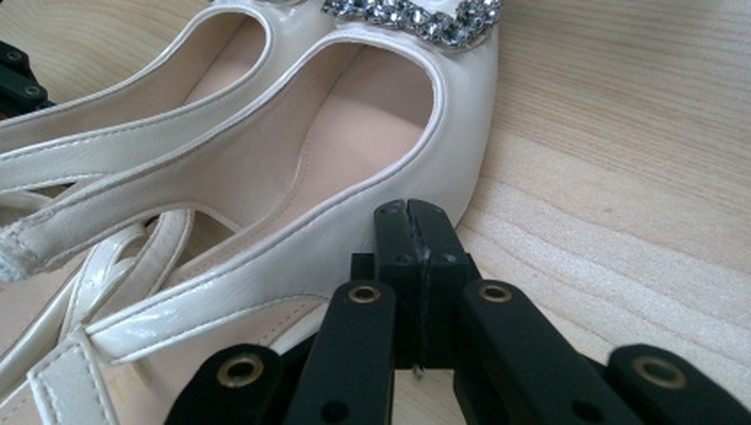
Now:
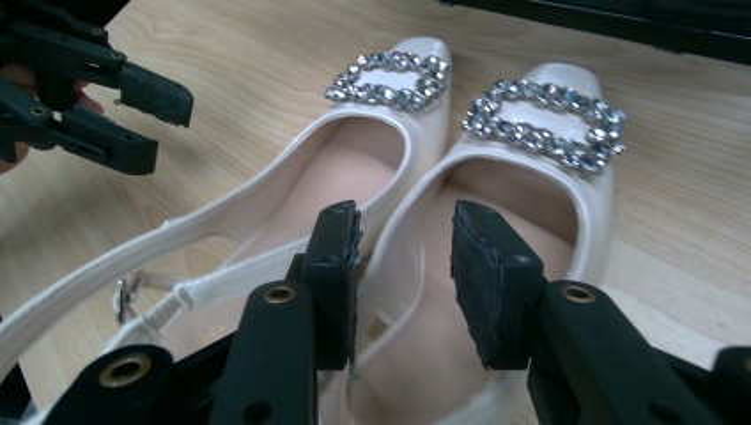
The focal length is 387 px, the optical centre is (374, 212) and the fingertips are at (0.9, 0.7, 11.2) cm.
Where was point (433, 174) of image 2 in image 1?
[296, 66]
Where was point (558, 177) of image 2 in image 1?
[415, 54]
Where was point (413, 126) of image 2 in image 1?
[277, 16]
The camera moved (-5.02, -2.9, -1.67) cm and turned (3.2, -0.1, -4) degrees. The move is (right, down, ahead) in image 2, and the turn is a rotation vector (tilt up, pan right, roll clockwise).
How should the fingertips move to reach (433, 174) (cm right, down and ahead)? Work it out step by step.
Same point in image 1: (296, 66)
Lens distortion: small
Without the rotation = (296, 66) rotated by (-3.2, 0.1, 4) degrees = (308, 85)
Disparity in x = 308 - 433 = -125 px
Pixels from centre = 308 - 374 = -66 px
Depth = (focal length · move right - pixels from centre · move ahead) / disparity = (387 · (-5.02) - (-66) · (-1.67)) / (-125) = (-1942.74 - 110.22) / (-125) = -2052.96 / (-125) = 16.4 cm
Right of the camera = (x - centre x) · depth / focal length = (433 - 374) · 16.4 / 387 = 2.5 cm
Down from the camera = (y - centre y) · depth / focal length = (174 - 212) · 16.4 / 387 = -1.6 cm
Offset = (right, down, depth) - fingertips = (2.5, -1.6, 16.4) - (0.9, 0.7, 11.2) = (1.6, -2.3, 5.2) cm
Between the fingers? no
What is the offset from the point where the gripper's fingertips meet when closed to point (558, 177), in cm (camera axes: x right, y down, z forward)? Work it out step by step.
Same point in image 1: (415, 54)
Lens distortion: small
Without the rotation = (415, 54) rotated by (-3.2, 0.1, 4) degrees = (425, 82)
Disparity in x = 425 - 558 = -133 px
Pixels from centre = 425 - 374 = 51 px
Depth = (focal length · move right - pixels from centre · move ahead) / disparity = (387 · (-5.02) - 51 · (-1.67)) / (-133) = (-1942.74 - (-85.17)) / (-133) = -1857.57 / (-133) = 14.0 cm
Right of the camera = (x - centre x) · depth / focal length = (558 - 374) · 14.0 / 387 = 6.7 cm
Down from the camera = (y - centre y) · depth / focal length = (177 - 212) · 14.0 / 387 = -1.3 cm
Offset = (right, down, depth) - fingertips = (6.7, -1.3, 14.0) - (0.9, 0.7, 11.2) = (5.8, -2.0, 2.8) cm
Between the fingers? no
